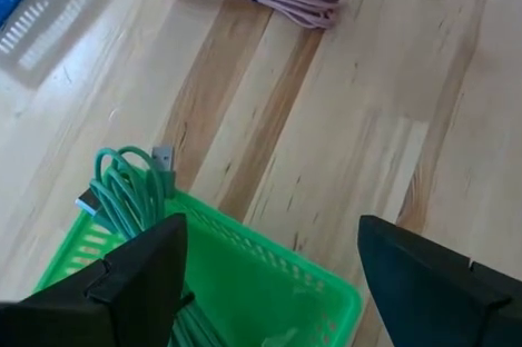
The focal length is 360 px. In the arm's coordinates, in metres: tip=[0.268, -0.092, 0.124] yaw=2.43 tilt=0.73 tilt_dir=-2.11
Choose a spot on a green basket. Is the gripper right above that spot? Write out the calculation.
Green basket: pixel (282, 301)
Where the gripper would land: (281, 262)
Offset right in the picture ~ -0.003 m
Offset up in the picture ~ -0.017 m
Picture right, in the arm's axes = (cos(yaw), sin(yaw)) = (cos(2.43), sin(2.43)) = (-0.757, 0.653)
Picture up, in the arm's axes = (-sin(yaw), cos(yaw)) = (-0.653, -0.757)
Move = offset right * picture right + offset up * picture up = -0.003 * (-0.757, 0.653) + (-0.017) * (-0.653, -0.757) = (0.013, 0.011) m
New position = tip + move = (0.268, -0.092) + (0.013, 0.011) = (0.281, -0.081) m
Distance to move = sqrt(0.013**2 + 0.011**2) = 0.017 m
Lined up (within 0.02 m)? 0.017 < 0.02, so yes
